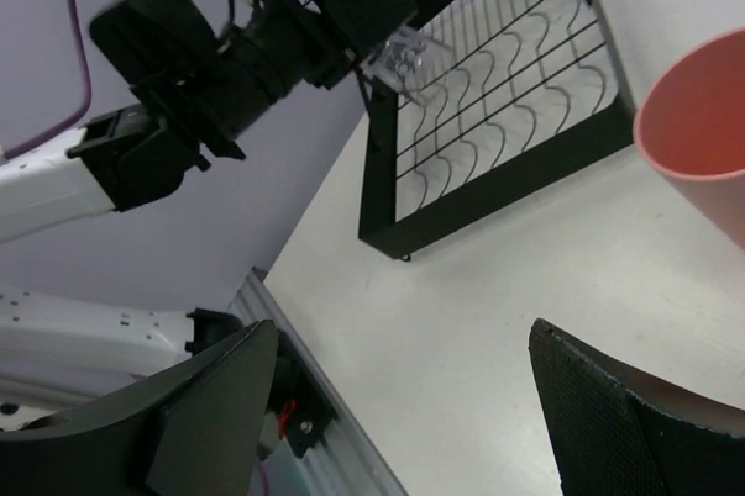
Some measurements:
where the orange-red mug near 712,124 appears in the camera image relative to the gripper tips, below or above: Above.
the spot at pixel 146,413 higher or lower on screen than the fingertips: Lower.
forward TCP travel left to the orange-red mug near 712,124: 15.6 centimeters.
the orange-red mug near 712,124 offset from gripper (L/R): 17.8 centimeters right.
